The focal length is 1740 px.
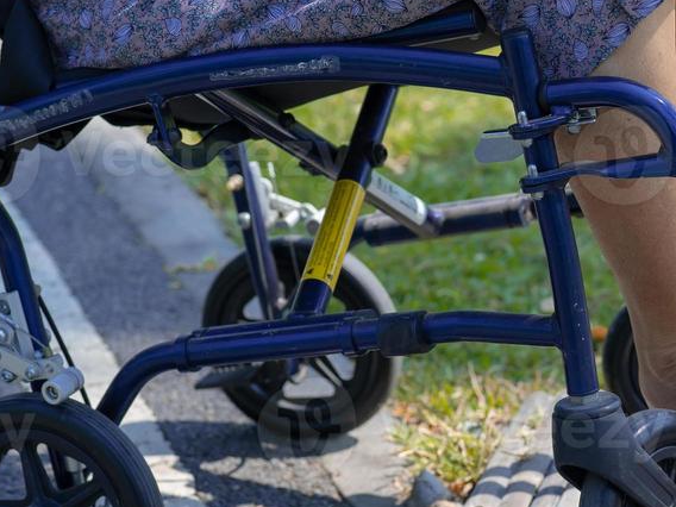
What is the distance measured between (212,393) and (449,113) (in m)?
1.63

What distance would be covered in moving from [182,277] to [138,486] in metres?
1.42

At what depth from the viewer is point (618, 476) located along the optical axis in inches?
79.7

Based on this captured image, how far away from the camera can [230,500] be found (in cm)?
280

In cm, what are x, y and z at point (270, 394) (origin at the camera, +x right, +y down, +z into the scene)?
(-11, 24, 297)

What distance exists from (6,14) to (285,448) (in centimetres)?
99

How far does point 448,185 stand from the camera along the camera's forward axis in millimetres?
4050

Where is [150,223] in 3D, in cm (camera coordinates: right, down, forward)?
(-43, -7, 399)

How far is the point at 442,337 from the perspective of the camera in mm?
2192

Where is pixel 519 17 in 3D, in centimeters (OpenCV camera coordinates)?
(21, -28, 205)

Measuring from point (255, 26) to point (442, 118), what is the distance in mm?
2418

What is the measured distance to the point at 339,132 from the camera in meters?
4.27

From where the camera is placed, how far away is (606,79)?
199 centimetres

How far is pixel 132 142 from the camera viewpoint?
4475mm

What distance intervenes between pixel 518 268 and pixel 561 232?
1648 millimetres

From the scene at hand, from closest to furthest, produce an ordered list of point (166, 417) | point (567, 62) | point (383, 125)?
1. point (567, 62)
2. point (383, 125)
3. point (166, 417)

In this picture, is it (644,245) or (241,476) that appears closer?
(644,245)

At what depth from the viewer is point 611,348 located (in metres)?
2.77

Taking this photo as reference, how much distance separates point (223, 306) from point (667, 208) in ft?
3.52

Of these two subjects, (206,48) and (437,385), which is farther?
(437,385)

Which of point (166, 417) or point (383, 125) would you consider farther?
point (166, 417)

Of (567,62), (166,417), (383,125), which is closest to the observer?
(567,62)

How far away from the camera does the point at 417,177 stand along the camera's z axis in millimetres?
4098
